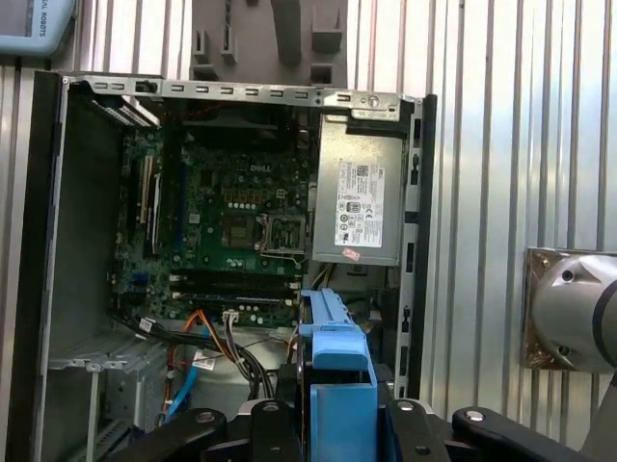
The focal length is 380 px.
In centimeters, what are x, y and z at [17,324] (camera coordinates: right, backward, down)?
(-25.2, -33.1, 7.8)

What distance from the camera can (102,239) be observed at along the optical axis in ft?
1.492

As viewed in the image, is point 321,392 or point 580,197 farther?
point 580,197

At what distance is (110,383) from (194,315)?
164mm

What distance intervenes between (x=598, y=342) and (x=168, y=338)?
1.538 feet

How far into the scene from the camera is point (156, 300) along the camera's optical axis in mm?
486

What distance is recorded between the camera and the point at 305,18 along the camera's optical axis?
50.8 cm

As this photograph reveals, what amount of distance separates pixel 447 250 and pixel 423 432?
444 mm

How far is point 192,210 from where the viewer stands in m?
0.490

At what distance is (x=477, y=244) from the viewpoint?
512mm

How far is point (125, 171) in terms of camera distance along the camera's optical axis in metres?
0.492

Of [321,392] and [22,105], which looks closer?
[321,392]

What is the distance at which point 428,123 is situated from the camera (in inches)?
13.36

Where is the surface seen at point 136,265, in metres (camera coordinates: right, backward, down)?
(-0.217, -0.488, 0.038)

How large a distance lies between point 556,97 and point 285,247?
42.2 centimetres

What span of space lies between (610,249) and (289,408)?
57.8 cm

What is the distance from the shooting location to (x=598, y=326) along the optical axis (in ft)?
1.336

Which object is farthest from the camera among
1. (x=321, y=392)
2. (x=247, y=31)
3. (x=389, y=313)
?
(x=247, y=31)

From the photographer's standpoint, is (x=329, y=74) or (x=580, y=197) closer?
(x=329, y=74)

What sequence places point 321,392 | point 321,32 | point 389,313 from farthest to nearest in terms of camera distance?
1. point 321,32
2. point 389,313
3. point 321,392

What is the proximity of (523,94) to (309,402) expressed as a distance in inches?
21.71

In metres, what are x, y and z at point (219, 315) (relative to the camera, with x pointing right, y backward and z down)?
(-0.108, -0.474, 0.099)

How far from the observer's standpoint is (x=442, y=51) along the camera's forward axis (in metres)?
0.518
